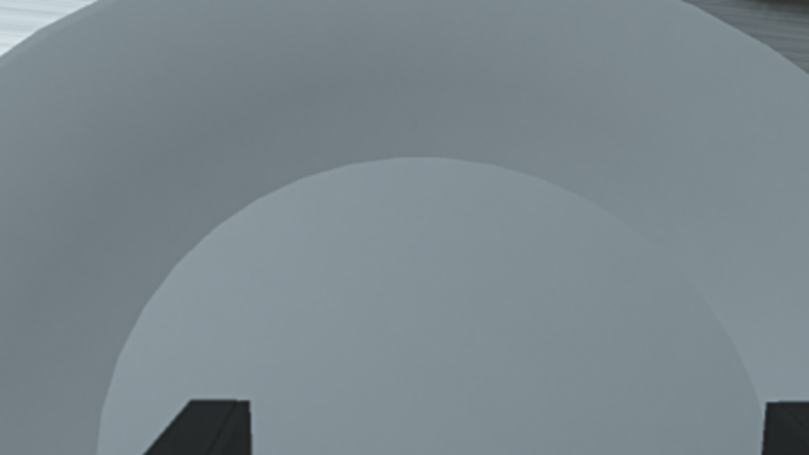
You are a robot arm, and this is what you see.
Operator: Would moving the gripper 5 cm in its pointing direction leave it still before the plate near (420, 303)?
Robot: no
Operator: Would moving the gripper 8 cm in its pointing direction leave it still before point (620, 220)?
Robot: no
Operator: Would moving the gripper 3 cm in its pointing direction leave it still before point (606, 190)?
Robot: yes
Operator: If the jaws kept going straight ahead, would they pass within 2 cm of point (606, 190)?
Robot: no
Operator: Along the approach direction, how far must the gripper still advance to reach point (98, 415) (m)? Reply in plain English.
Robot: Counting only the direction the gripper points, point (98, 415) is ahead of the jaw tips by 0.012 m.
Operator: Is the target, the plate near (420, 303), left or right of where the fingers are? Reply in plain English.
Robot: Relative to the end effector, the plate near (420, 303) falls on the left.
